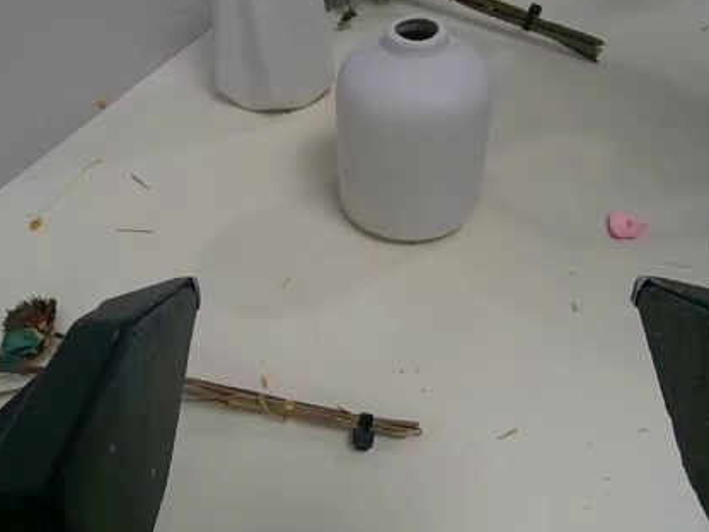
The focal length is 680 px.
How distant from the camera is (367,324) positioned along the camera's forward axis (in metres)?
0.29

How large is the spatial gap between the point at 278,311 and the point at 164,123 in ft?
0.54

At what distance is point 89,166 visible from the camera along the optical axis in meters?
0.37

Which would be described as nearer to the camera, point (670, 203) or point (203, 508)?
point (203, 508)

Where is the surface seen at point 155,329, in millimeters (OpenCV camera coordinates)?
(-25, 8, 85)

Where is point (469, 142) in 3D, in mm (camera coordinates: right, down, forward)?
(49, -53, 286)

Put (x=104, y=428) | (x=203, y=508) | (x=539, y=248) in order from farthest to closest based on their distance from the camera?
(x=539, y=248), (x=203, y=508), (x=104, y=428)

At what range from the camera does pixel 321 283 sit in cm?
31.1

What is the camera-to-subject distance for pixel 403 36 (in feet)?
0.92

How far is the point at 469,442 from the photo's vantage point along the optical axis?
256mm

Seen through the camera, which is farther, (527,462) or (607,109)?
(607,109)

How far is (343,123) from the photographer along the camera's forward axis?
0.29 m

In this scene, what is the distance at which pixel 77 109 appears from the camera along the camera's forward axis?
0.41m

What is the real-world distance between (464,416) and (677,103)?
0.26m

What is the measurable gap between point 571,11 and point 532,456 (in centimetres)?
36.0

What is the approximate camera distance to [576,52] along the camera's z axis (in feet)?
1.46

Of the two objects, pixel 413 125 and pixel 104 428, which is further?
pixel 413 125

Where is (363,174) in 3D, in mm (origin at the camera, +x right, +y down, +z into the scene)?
(4, -40, 296)

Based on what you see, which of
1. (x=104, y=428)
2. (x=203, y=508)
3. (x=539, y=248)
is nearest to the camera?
(x=104, y=428)

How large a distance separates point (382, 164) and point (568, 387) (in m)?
0.12

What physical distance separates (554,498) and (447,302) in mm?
96

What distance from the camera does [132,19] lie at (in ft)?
1.60

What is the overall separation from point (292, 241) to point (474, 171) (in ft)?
0.31
